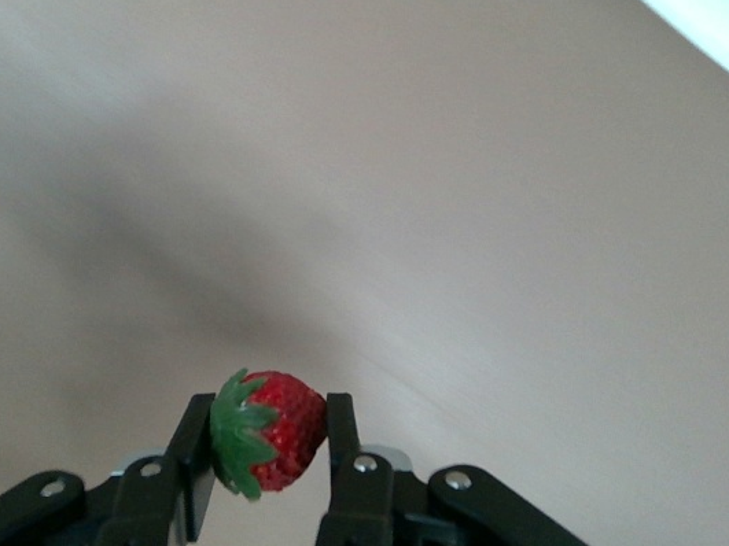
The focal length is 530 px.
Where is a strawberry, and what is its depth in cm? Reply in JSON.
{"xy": [268, 416], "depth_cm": 13.7}
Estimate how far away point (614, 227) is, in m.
0.242
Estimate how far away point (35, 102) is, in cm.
23.8
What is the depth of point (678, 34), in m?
0.250
